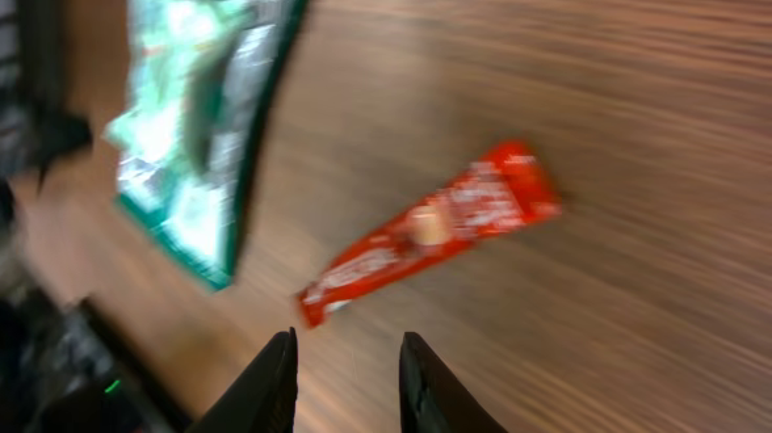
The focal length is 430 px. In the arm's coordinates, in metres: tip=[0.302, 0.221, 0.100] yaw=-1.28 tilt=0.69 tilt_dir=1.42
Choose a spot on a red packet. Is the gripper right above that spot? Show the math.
Red packet: pixel (437, 230)
Going straight down, the gripper lands at: (503, 245)
Gap right in the image ≈ -0.027 m
Gap up in the image ≈ 0.005 m
Image right, in the arm's axes = (cos(yaw), sin(yaw)) = (cos(-1.28), sin(-1.28)) = (0.287, -0.958)
Image up, in the arm's axes = (-sin(yaw), cos(yaw)) = (0.958, 0.287)
Move = gap right * image right + gap up * image up = -0.027 * (0.287, -0.958) + 0.005 * (0.958, 0.287) = (-0.003, 0.027) m
Target = tip + move = (0.302, 0.221) + (-0.003, 0.027) = (0.299, 0.248) m
Length of the move = sqrt((-0.003)^2 + 0.027^2) = 0.027 m
Lined up (within 0.02 m)? 0.027 >= 0.02, so no
